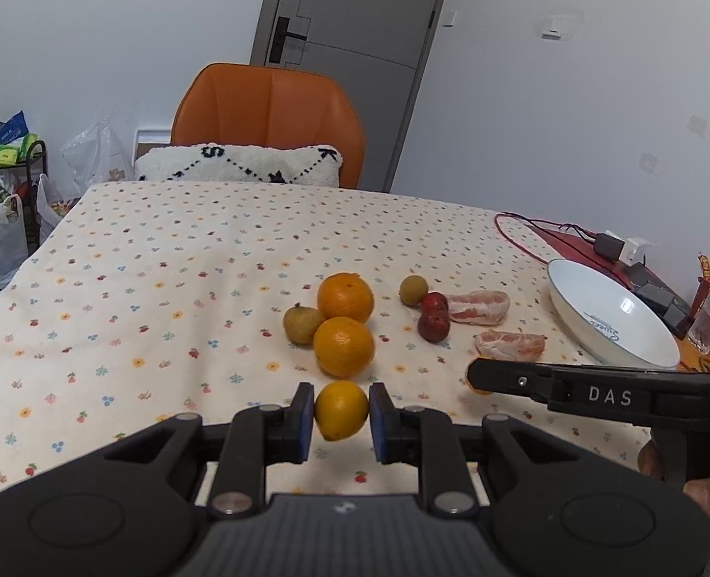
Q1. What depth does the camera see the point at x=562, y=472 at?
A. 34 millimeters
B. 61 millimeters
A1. B. 61 millimeters

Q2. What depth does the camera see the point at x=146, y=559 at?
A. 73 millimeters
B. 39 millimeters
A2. B. 39 millimeters

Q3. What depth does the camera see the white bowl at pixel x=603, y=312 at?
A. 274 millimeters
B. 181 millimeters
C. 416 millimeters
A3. C. 416 millimeters

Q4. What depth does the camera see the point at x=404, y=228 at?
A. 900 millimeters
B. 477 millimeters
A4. B. 477 millimeters

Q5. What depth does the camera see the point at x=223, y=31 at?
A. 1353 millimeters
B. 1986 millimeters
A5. A. 1353 millimeters

